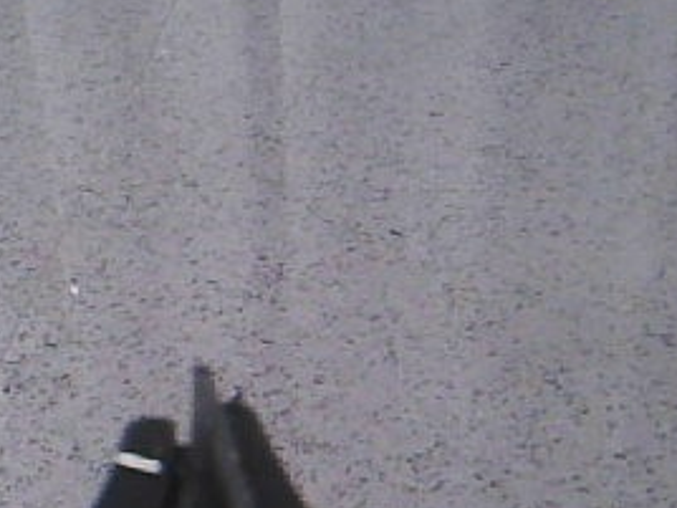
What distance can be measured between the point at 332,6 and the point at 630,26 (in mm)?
144

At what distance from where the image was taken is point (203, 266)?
0.44m

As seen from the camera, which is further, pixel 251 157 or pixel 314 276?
pixel 251 157

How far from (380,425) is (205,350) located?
0.210 ft

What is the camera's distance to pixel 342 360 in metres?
0.40

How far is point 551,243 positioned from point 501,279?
0.03 m

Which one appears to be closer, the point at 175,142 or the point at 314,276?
the point at 314,276

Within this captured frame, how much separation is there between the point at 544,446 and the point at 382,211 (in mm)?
132

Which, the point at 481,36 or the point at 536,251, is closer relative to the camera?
the point at 536,251

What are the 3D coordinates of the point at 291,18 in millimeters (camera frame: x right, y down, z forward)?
(-23, -119, 628)

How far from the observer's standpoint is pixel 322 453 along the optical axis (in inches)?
14.24

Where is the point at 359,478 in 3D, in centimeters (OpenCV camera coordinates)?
(0.5, 6.2, 35.3)

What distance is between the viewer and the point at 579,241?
1.488 feet

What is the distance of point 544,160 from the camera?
0.50 m

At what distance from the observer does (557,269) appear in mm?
438

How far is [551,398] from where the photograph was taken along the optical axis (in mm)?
383

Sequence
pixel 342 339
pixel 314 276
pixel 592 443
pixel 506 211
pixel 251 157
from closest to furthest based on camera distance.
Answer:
pixel 592 443, pixel 342 339, pixel 314 276, pixel 506 211, pixel 251 157

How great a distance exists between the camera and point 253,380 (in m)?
0.39

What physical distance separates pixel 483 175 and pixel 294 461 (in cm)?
17.6

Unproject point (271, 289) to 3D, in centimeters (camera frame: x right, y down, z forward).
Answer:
(-2.3, 1.2, 42.8)

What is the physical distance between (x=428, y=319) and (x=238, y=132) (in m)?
0.15

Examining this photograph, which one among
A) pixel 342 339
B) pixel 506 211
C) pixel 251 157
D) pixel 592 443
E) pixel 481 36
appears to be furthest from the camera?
pixel 481 36

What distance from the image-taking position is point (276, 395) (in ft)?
1.25
